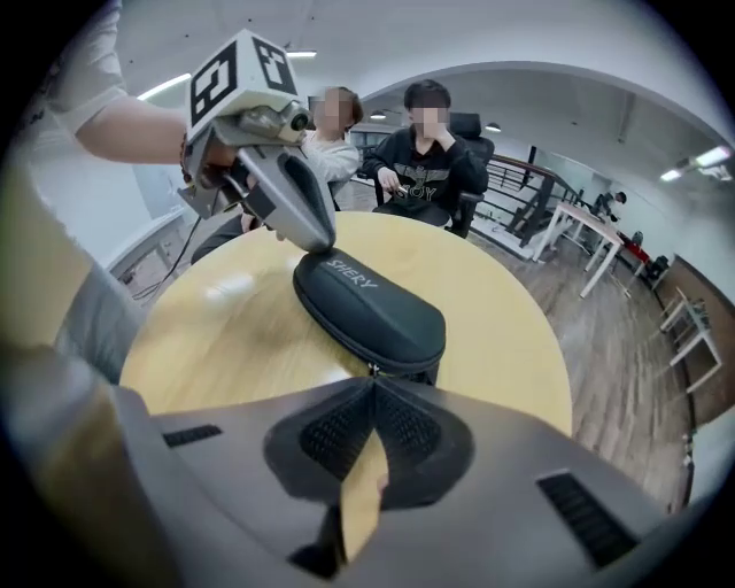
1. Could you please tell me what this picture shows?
A fisheye view from a gripper shows a black case marked "SHERY" on a round wooden table, with another hand-held gripper touching it and two people sitting behind.
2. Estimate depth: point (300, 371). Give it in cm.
13.3
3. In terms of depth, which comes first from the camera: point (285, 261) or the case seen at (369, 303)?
case seen at (369, 303)
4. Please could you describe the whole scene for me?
A black case lies on a round, light wooden table, with a grey gripper in the foreground and a second gripper, carrying a cube with black and white markers, held by someone on the left. Two people with blurred faces sit on the far side of the table. Behind them is a bright room with white walls, a wood-look floor, a railing and some white tables on the right.
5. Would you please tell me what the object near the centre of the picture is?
It is a black zip-up case with "SHERY" printed on it.
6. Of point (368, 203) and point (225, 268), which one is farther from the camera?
point (368, 203)
